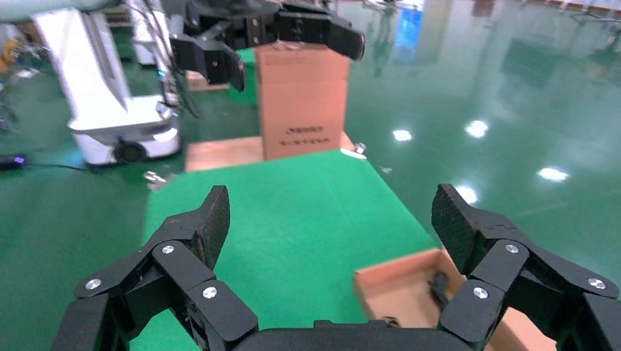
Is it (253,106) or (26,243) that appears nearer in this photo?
(26,243)

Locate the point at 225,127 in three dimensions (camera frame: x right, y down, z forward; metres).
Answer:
(-0.645, -0.380, 2.358)

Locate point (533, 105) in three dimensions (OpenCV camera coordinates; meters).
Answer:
(1.741, -0.579, 2.493)

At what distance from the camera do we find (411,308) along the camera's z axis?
0.55 metres

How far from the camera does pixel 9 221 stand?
160.7 cm

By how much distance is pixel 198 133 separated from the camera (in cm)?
228.2

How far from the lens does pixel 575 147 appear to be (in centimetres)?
202.5

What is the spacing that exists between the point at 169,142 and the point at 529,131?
2380 mm

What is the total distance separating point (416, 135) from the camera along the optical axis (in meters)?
2.12

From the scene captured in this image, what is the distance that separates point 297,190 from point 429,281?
37.2 centimetres

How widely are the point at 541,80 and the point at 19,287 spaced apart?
3.94 m

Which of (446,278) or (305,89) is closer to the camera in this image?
(446,278)

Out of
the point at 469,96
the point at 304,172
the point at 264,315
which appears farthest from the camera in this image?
the point at 469,96

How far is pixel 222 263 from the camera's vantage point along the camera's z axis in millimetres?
623

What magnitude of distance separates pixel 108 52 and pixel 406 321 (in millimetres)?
2001

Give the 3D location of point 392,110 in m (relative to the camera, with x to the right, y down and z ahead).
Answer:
(0.604, -0.524, 2.422)

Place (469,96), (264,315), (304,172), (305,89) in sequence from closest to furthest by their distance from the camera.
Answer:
(264,315) → (304,172) → (305,89) → (469,96)

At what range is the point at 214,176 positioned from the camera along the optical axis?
0.84 meters

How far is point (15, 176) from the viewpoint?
1.89 m

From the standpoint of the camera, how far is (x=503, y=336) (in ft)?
1.59

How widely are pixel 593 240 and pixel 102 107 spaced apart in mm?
2573

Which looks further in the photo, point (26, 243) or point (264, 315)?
point (26, 243)

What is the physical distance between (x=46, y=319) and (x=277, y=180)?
3.685 ft
